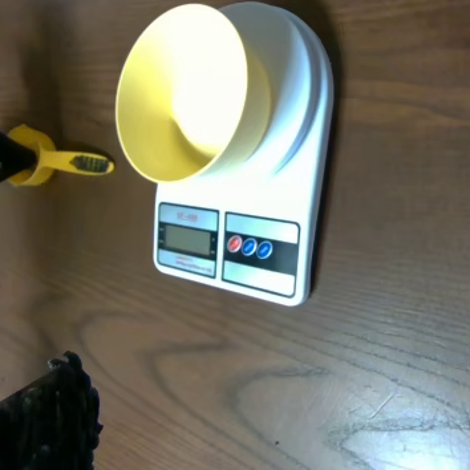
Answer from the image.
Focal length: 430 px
Prompt: gripper pushed 15 centimeters where it points... still short of the bowl @ [194, 84]? (Y/N)
Response: Y

Prompt: Could you estimate how far the yellow plastic measuring scoop @ [73, 162] is from the camera? Roughly is fine.
Response: 45 centimeters

Prompt: What's the left-right separation from the fingertips to the scale @ [235, 218]? Roughly is fine.
Response: left 4 centimeters

Prompt: For this image, determine the depth of the scale @ [235, 218]. Roughly is fine.
Response: 33 centimeters

Prompt: left/right + up/down from the gripper's centerline to the bowl @ [194, 84]
Roughly is fine.
Response: left 8 centimeters, then up 4 centimeters

Prompt: How far laterally do the gripper fingers have to travel to be aligned with the yellow plastic measuring scoop @ [73, 162]? Roughly is fine.
Response: left 23 centimeters

